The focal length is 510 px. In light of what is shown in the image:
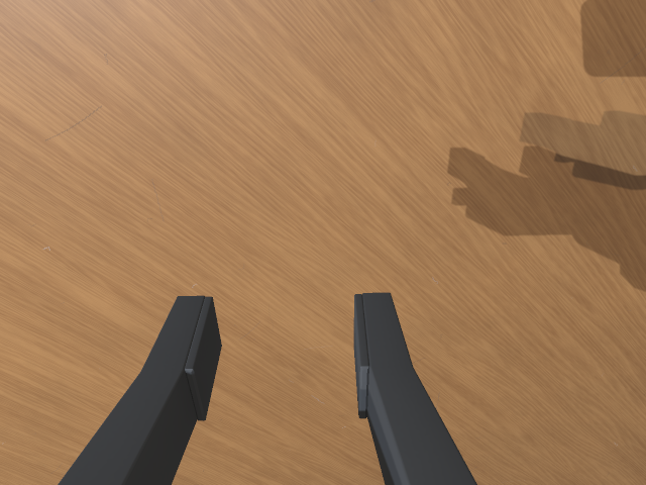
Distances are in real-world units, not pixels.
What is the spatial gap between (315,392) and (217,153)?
26.0 cm

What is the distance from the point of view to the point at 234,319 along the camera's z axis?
1.378 ft

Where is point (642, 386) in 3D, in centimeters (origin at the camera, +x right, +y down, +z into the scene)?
(30.0, 13.5, 47.8)

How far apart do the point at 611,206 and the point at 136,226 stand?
0.332m

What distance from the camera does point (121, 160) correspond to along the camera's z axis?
1.077 ft

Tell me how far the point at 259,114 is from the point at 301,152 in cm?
3.5

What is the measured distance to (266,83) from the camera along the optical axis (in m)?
0.298

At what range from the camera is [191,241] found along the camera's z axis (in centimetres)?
37.0

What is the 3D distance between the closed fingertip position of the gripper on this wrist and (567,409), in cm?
47.5

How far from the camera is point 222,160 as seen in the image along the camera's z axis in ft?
1.078

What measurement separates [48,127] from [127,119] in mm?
50

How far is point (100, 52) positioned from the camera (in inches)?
11.27

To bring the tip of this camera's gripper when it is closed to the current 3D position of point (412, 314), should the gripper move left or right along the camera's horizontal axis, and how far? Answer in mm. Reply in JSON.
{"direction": "right", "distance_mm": 82}

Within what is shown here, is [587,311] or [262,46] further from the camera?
[587,311]

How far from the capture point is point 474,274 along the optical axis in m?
0.390

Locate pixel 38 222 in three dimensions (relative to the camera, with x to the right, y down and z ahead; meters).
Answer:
(-0.200, -0.014, 0.359)

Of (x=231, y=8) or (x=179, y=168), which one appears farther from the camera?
(x=179, y=168)

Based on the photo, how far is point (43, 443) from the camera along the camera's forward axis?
0.533 metres

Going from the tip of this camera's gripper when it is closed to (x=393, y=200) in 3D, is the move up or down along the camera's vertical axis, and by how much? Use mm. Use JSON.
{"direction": "up", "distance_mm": 47}

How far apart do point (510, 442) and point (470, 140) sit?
36.3cm

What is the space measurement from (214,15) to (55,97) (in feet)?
0.363

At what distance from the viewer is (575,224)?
36.2 cm

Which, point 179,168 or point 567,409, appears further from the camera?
point 567,409

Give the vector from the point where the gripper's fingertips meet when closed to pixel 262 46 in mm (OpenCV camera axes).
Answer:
(-25, -128, 162)

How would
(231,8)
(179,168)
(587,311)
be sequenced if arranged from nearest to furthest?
(231,8) → (179,168) → (587,311)

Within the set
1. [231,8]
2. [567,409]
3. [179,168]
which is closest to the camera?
[231,8]

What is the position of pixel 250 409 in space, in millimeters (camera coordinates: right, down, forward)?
(-71, 163, 498)
